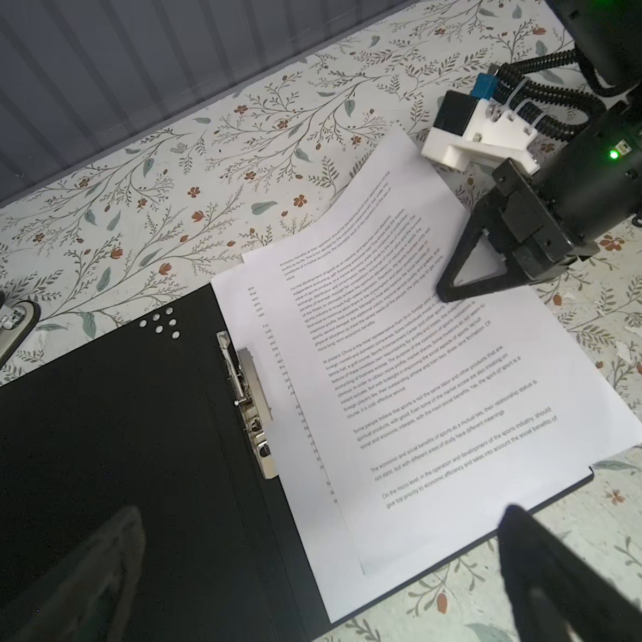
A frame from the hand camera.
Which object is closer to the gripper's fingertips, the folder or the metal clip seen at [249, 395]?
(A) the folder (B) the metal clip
(B) the metal clip
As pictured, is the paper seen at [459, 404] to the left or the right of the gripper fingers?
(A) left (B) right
(B) right
